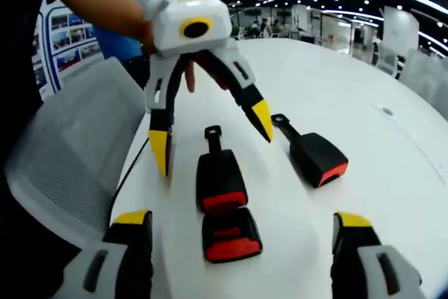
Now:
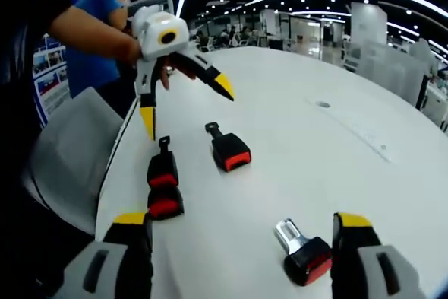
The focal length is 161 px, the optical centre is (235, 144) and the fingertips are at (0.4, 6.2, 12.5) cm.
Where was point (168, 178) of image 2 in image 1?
[237, 197]
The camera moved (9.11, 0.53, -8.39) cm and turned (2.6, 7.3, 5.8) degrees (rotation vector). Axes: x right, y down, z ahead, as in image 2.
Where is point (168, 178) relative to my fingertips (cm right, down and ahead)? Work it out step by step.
Match in image 1: (237, 197)
Lens distortion: too large to triangulate
Depth ≈ 23.0 cm
Right of the camera ≈ -10.5 cm
Down from the camera ≈ 5.3 cm
From the fingertips = (right, down, depth) − fingertips = (-10.5, 5.3, 23.0) − (0.4, 6.2, 12.5) = (-10.9, -0.9, 10.5) cm
Would the fingertips close on that exact spot? no
